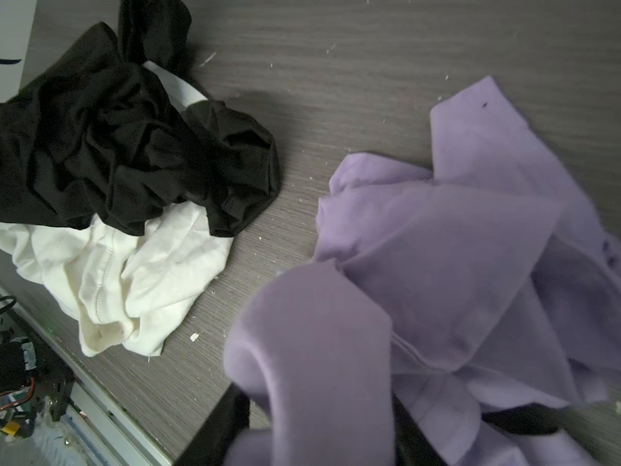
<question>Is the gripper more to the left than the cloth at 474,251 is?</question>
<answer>Yes.</answer>
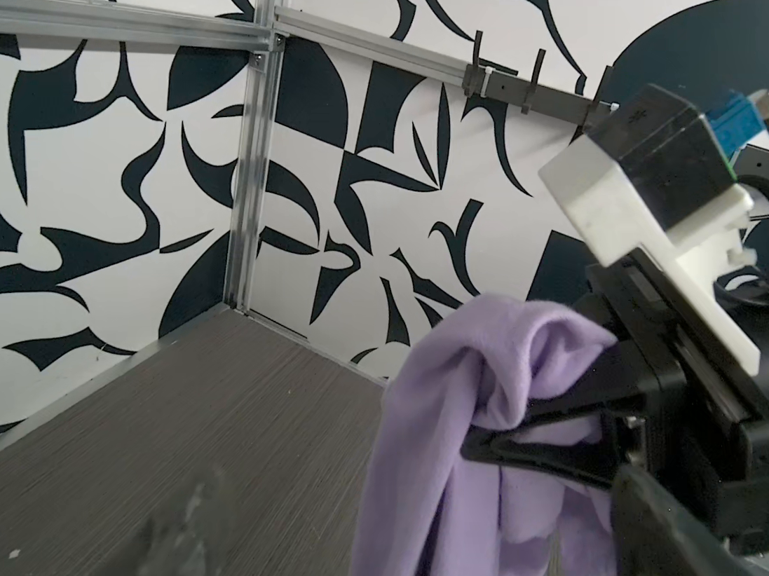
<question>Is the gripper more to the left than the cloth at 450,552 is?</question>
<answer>Yes.</answer>
